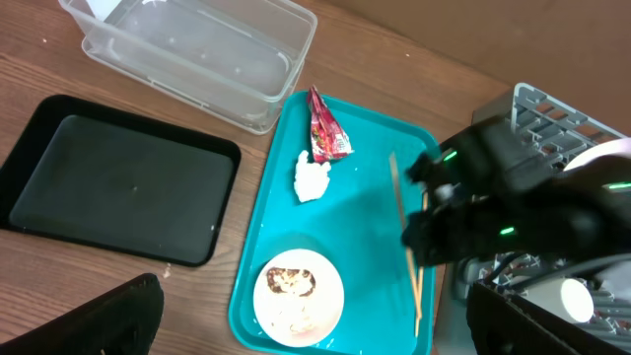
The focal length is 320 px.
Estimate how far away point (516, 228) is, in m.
0.27
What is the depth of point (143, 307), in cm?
8.5
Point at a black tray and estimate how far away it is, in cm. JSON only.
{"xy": [112, 177], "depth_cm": 44.5}
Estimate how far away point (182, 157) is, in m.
0.48
